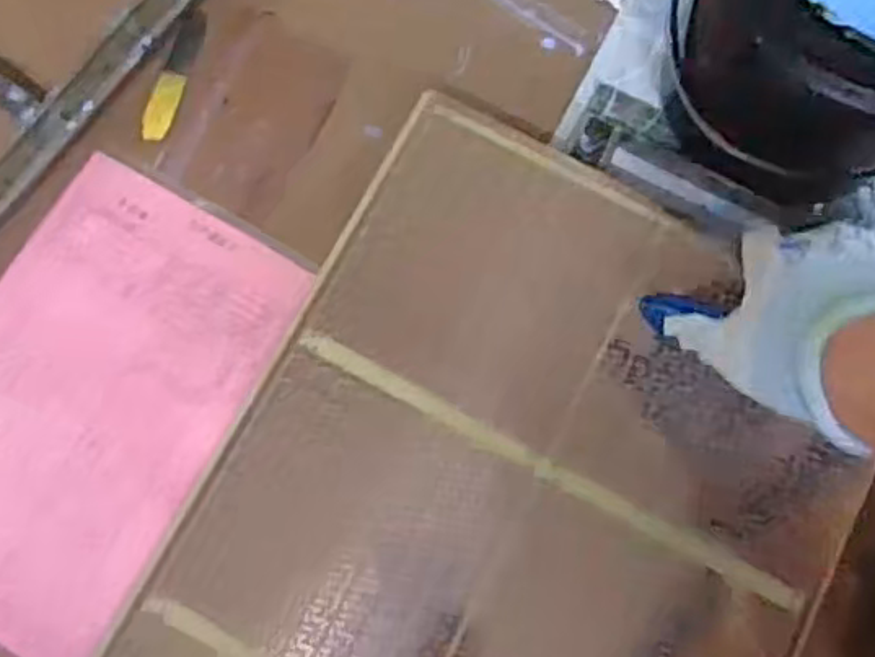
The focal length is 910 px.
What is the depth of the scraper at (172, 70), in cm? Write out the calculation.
Edge pixels: (196, 10), (148, 144)
Actual size ≈ 9.9 cm
Size in the image = √((196 − 148)² + (144 − 10)²) = 142 px
Depth = focal length × actual size ÷ size in the image = 910 × 9.9 ÷ 142 = 63.4 cm
